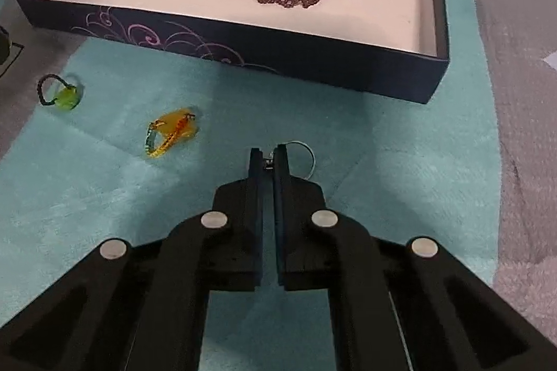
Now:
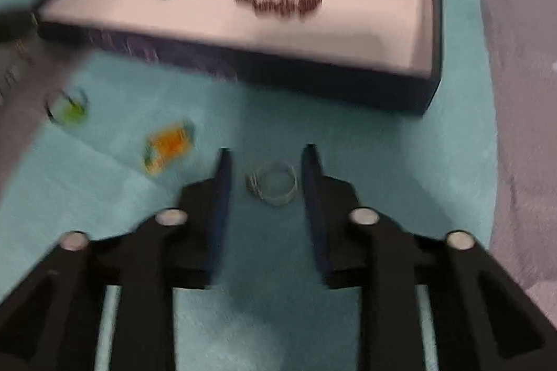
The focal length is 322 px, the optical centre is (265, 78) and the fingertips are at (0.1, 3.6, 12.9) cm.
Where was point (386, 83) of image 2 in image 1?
[392, 67]
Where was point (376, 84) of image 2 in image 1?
[382, 68]
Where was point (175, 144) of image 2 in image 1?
[181, 130]
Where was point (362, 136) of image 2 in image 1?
[369, 119]
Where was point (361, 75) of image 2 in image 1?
[367, 58]
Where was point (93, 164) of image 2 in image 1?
[88, 151]
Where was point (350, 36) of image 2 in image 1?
[353, 23]
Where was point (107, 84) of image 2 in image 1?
[103, 69]
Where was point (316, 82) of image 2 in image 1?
[325, 63]
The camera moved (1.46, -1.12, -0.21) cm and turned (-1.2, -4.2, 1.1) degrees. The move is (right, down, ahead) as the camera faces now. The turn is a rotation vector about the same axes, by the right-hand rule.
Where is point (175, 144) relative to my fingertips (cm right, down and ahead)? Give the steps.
Match in image 1: (181, 130)
Lens distortion: small
Without the rotation = (181, 130) rotated by (1.2, 4.2, -1.1) degrees = (207, 124)
Shift in x = 207 − 175 = 32 px
Pixels from centre = 207 − 265 = -58 px
Depth = (focal length × move right − pixels from centre × move ahead) / shift = (322 × 1.46 − (-58) × (-0.21)) / 32 = (470.12 − 12.18) / 32 = 457.94 / 32 = 14.3 cm
Right of the camera ≈ -4.2 cm
Down from the camera ≈ 3.1 cm
Offset = (right, down, depth) − fingertips = (-4.2, 3.1, 14.3) − (0.1, 3.6, 12.9) = (-4.3, -0.5, 1.4) cm
If I closed now, would that point be between the fingertips? maybe
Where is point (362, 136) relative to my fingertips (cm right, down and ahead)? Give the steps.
Match in image 1: (369, 119)
Lens distortion: small
Without the rotation = (369, 119) rotated by (1.2, 4.2, -1.1) degrees = (396, 111)
Shift in x = 396 − 362 = 34 px
Pixels from centre = 396 − 265 = 131 px
Depth = (focal length × move right − pixels from centre × move ahead) / shift = (322 × 1.46 − 131 × (-0.21)) / 34 = (470.12 − (-27.51)) / 34 = 497.63 / 34 = 14.6 cm
Right of the camera ≈ 4.6 cm
Down from the camera ≈ 2.8 cm
Offset = (right, down, depth) − fingertips = (4.6, 2.8, 14.6) − (0.1, 3.6, 12.9) = (4.5, -0.8, 1.7) cm
If I closed now, would that point be between the fingertips? no
